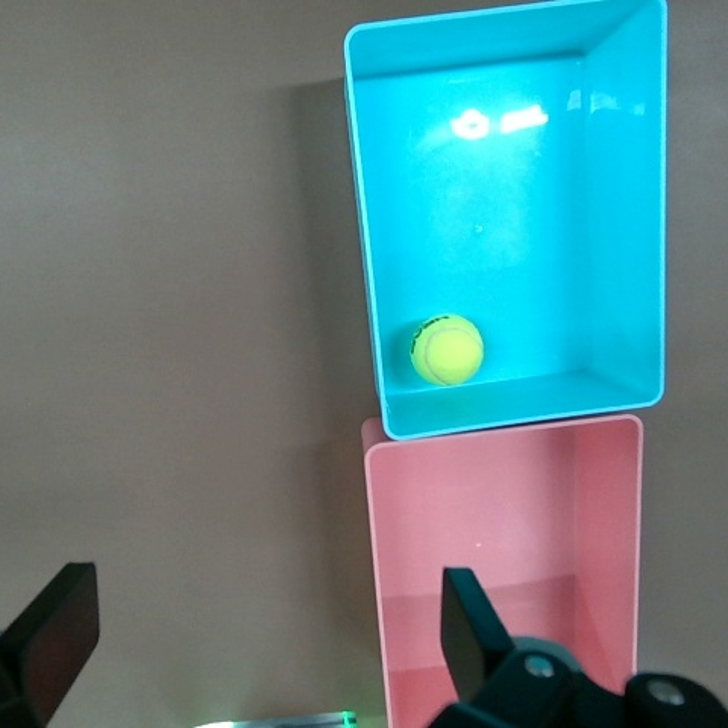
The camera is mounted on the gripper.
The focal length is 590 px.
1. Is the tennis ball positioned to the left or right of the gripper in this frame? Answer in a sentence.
With respect to the fingers, the tennis ball is located on the right.
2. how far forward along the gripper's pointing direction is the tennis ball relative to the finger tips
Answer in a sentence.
Only counting the approach direction, the tennis ball is forward of the fingertip plane by 35.7 cm.
